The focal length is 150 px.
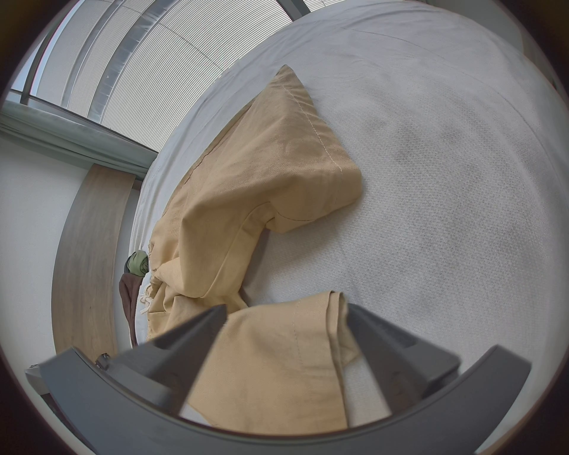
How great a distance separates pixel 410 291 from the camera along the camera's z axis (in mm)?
70

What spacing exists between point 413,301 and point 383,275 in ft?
0.08

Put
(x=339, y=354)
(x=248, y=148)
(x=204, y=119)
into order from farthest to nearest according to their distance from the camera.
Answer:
1. (x=204, y=119)
2. (x=248, y=148)
3. (x=339, y=354)

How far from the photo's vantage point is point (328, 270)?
10.1 centimetres

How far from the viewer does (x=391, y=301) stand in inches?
2.95

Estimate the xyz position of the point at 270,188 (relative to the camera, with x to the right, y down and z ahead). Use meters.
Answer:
(-0.007, -0.022, 0.084)

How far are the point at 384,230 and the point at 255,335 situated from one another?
0.371 ft

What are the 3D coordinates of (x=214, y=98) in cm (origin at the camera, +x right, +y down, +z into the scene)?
(-23.4, -43.4, 39.2)

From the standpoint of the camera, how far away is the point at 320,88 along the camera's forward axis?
0.460 feet

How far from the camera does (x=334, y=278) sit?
3.84 inches

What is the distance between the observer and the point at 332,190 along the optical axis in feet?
0.29

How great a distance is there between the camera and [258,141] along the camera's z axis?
0.09m

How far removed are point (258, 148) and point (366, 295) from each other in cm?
11.2

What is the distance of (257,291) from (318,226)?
7.8 centimetres

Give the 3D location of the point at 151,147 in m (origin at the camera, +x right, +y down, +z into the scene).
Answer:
(-0.981, -0.596, 0.834)

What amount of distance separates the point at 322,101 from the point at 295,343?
0.22 meters

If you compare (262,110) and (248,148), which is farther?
(262,110)

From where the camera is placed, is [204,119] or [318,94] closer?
[318,94]

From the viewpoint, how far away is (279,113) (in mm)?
104

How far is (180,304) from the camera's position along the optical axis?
144mm

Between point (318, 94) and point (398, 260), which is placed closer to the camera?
point (398, 260)

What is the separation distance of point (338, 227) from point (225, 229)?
7.9 centimetres

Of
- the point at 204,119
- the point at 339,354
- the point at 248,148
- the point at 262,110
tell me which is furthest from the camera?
the point at 204,119
